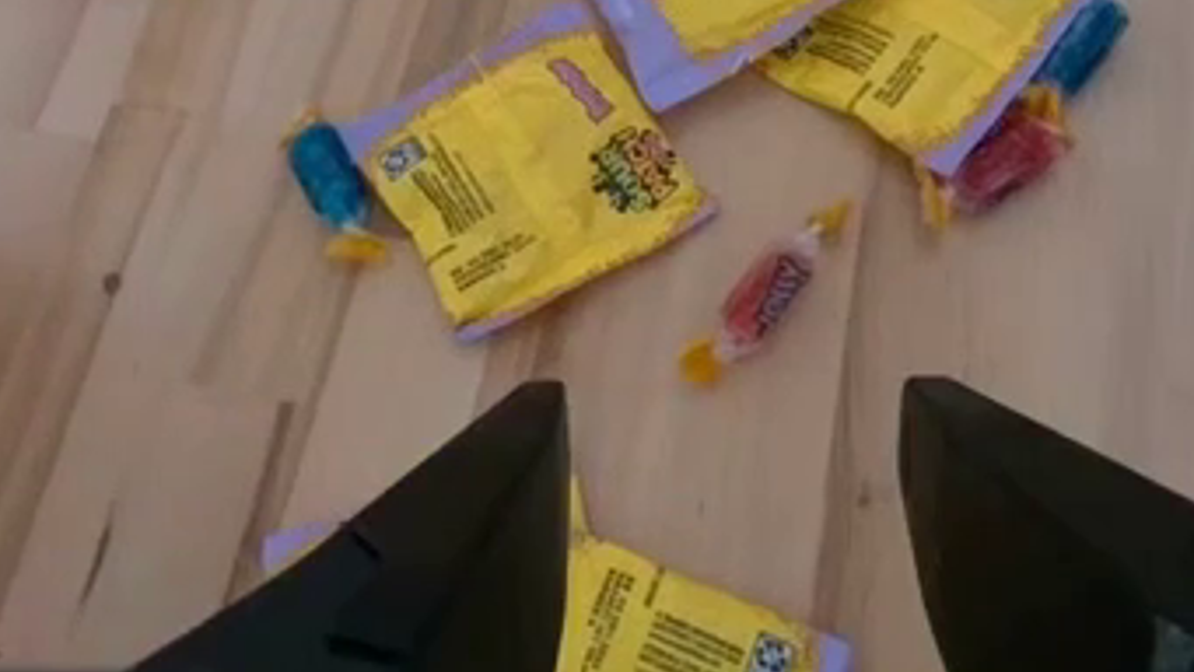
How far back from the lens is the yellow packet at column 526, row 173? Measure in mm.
309 mm

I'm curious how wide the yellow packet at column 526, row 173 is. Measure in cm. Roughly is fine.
7 cm

